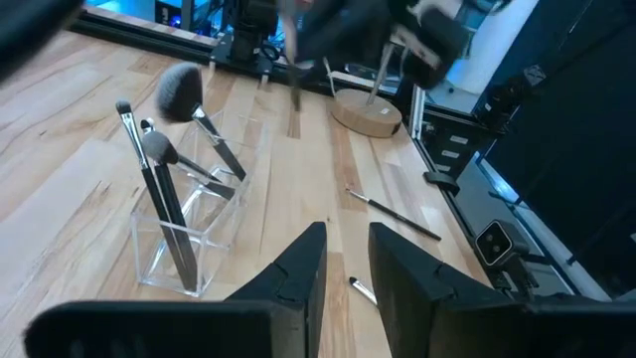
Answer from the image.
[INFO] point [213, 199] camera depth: 37.3 centimetres.
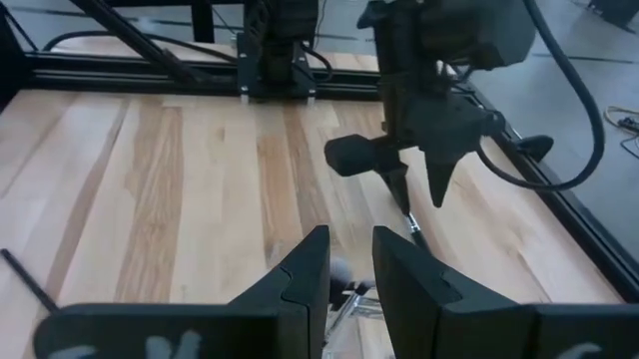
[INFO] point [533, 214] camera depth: 43.6 centimetres.
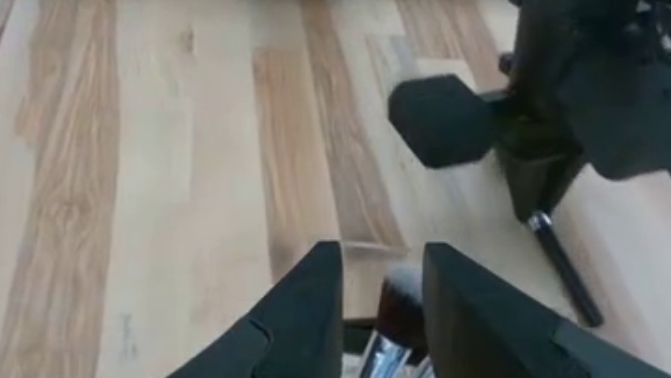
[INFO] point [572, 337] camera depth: 7.1 centimetres.
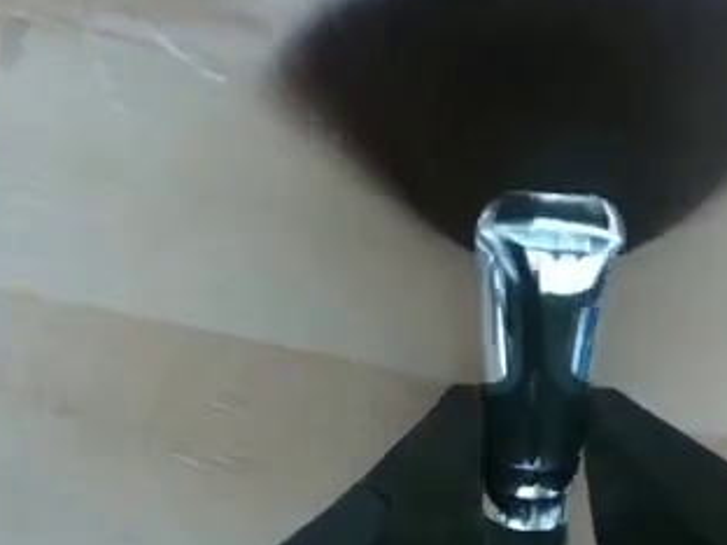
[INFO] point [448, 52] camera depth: 9.4 centimetres.
